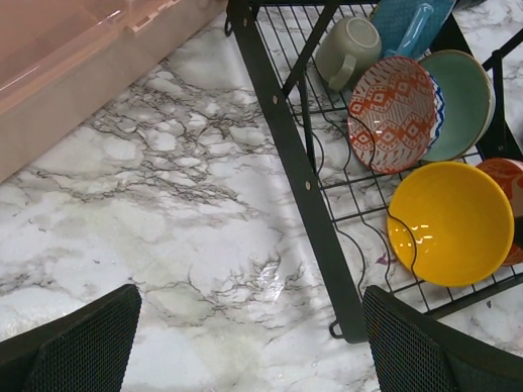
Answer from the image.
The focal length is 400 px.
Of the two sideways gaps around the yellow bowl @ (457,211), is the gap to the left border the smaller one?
No
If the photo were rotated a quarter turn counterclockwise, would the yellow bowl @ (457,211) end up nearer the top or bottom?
Top
